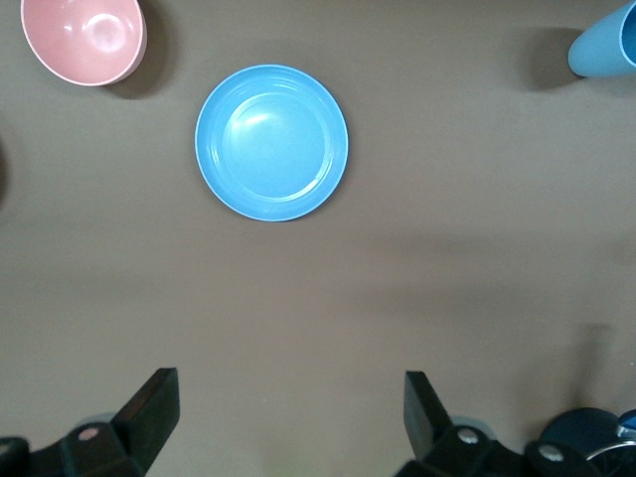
Give me the range from the camera to the spot at pixel x=209, y=107.
[1] 20 inches [2] 33 inches [3] 12 inches [4] 7 inches
[1] 20 inches
Give me the range from the camera to the spot at pixel x=47, y=123.
[1] 12 inches [2] 7 inches [3] 20 inches [4] 4 inches
[3] 20 inches
Give me the range from the camera to the spot at pixel x=336, y=278.
[1] 175 inches [2] 22 inches [3] 88 inches [4] 44 inches
[2] 22 inches
Give me the range from the camera to the spot at pixel x=91, y=187.
[1] 21 inches [2] 40 inches [3] 77 inches
[1] 21 inches
Give me the range from the camera to the spot at pixel x=78, y=436.
[1] 4 inches [2] 7 inches
[1] 4 inches
Give me the range from the camera to the spot at pixel x=452, y=403.
[1] 46 inches [2] 24 inches [3] 13 inches
[2] 24 inches
